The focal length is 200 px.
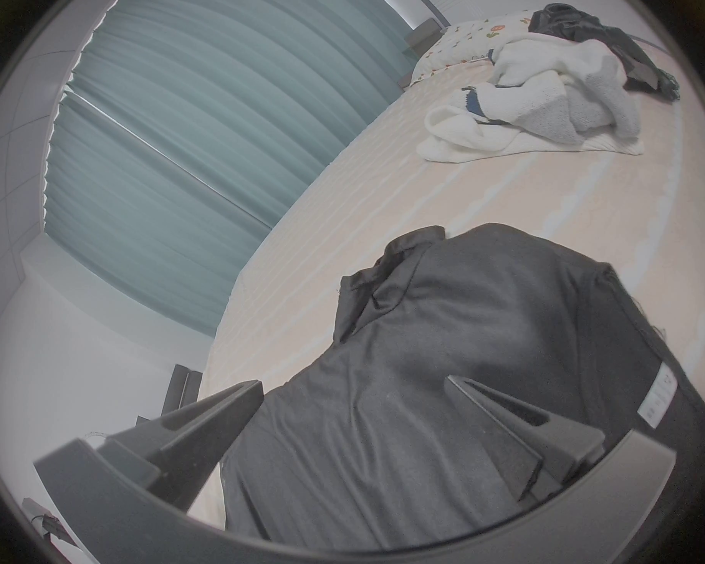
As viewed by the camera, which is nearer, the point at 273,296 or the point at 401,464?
the point at 401,464

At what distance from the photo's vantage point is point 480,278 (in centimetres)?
13.9

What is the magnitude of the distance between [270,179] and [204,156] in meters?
0.50

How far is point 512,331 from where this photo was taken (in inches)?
4.37

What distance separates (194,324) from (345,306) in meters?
2.52

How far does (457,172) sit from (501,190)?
8.2 cm

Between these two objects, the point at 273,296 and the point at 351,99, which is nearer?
the point at 273,296

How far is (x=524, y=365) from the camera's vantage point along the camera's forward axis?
9.6 cm

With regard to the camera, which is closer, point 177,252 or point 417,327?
point 417,327

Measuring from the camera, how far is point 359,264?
287mm

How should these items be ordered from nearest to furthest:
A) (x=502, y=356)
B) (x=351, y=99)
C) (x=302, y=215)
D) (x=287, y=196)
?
1. (x=502, y=356)
2. (x=302, y=215)
3. (x=351, y=99)
4. (x=287, y=196)

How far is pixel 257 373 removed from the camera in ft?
1.15

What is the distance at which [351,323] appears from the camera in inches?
8.30

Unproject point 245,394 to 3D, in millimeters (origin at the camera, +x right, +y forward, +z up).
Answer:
(-47, 73, -49)

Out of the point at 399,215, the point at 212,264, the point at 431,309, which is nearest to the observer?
the point at 431,309

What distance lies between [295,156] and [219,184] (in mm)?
567

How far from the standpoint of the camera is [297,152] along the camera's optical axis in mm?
1138

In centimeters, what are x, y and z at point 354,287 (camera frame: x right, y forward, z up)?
(0.2, 18.6, -0.5)

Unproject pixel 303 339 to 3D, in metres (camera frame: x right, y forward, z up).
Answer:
(-0.076, 0.294, -0.088)

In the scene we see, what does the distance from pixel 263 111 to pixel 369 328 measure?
142.8 centimetres

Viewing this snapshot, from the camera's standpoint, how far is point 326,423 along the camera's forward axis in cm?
17.8

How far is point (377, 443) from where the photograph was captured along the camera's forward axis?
135 millimetres

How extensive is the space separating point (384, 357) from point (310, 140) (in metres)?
1.39
